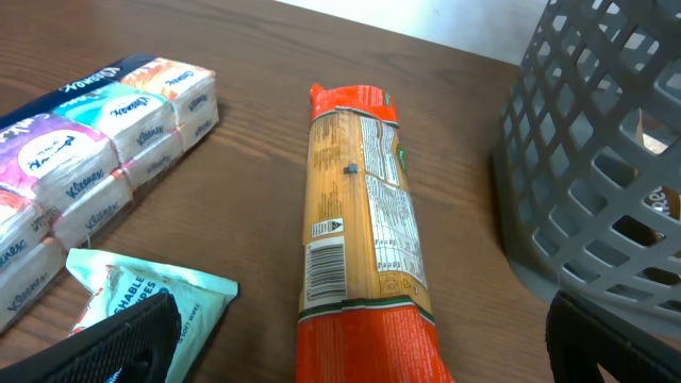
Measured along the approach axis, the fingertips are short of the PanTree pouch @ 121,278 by fifty-nine millimetres.
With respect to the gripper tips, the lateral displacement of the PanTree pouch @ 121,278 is one hundred six millimetres left.
